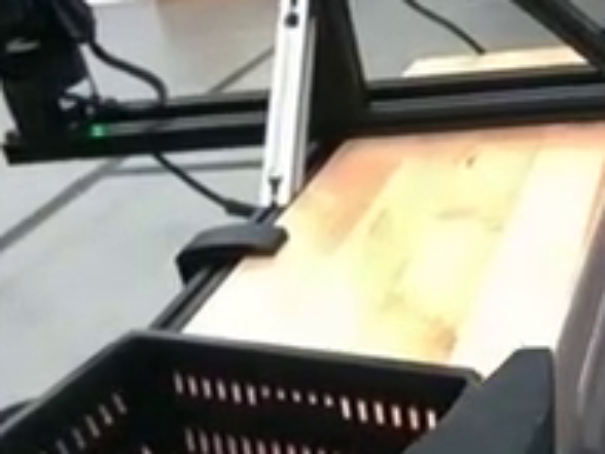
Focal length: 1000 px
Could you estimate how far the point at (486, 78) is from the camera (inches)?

Approx. 28.2 inches

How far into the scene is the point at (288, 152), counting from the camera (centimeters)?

Approx. 64.2 centimeters

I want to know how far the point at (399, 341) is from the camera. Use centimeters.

Approx. 46.4 centimeters

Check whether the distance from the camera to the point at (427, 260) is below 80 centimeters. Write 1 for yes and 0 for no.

1

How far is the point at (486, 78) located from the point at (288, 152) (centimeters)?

Approx. 16.8 centimeters

